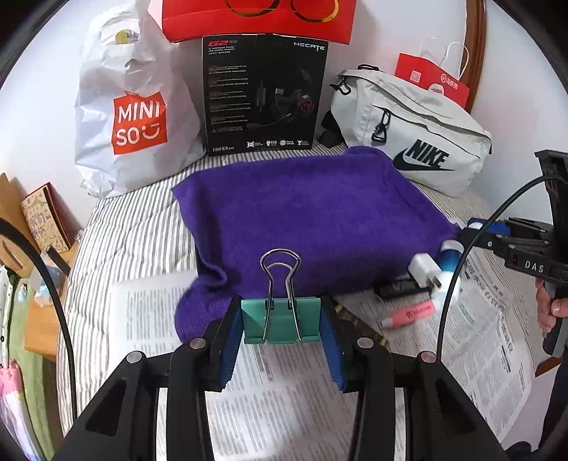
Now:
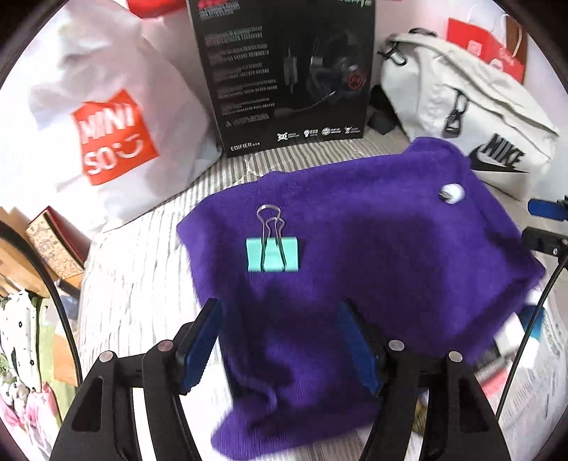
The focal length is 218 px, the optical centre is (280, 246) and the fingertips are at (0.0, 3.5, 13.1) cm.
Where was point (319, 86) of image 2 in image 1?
[280, 109]
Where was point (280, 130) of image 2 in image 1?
[249, 139]
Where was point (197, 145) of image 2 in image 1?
[191, 142]
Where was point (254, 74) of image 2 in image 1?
[236, 97]
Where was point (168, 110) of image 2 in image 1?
[179, 112]
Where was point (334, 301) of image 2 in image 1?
[275, 234]
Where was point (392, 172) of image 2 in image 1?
[324, 166]
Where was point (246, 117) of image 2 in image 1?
[227, 127]
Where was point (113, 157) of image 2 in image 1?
[138, 135]
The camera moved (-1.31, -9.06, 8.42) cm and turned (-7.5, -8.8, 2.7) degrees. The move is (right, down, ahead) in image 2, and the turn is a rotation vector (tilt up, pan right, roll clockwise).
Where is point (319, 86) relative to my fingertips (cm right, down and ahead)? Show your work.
Same point in image 1: (280, 109)
Lens distortion: too large to triangulate
Depth by eye ≈ 21.4 cm
Right of the camera ≈ 4.9 cm
Down from the camera ≈ -19.8 cm
Offset = (right, down, depth) − fingertips = (4.9, -19.8, 21.4) − (0.0, 3.5, 13.1) = (4.9, -23.3, 8.3) cm
Would the fingertips close on that exact spot? no
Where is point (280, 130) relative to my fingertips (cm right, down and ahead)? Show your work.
Same point in image 1: (249, 139)
Lens distortion: too large to triangulate
Depth by eye ≈ 26.2 cm
Right of the camera ≈ 0.0 cm
Down from the camera ≈ -15.5 cm
Offset = (right, down, depth) − fingertips = (0.0, -15.5, 26.2) − (0.0, 3.5, 13.1) = (0.0, -19.0, 13.1) cm
Would the fingertips close on that exact spot? no
